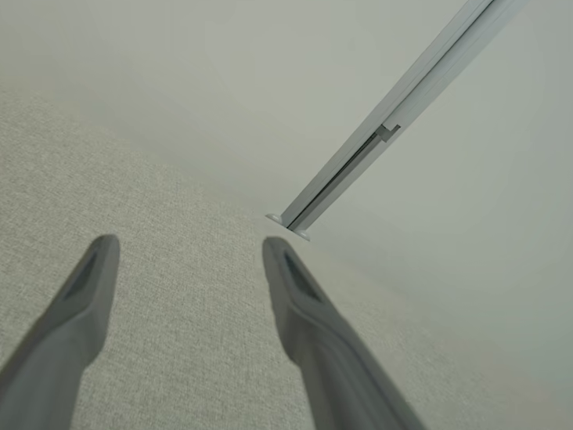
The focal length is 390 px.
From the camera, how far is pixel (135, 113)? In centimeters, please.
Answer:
In this image, the depth of pixel (135, 113) is roughly 66 centimeters.
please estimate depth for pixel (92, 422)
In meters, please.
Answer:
The depth of pixel (92, 422) is 0.16 meters.
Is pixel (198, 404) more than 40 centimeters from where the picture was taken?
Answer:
No
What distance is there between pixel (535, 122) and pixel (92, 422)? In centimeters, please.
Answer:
The distance of pixel (535, 122) from pixel (92, 422) is about 79 centimeters.
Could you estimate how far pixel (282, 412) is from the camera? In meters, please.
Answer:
The range from the camera to pixel (282, 412) is 0.24 meters.
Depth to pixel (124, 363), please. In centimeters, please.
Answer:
Measured from the camera, pixel (124, 363) is 19 centimeters away.
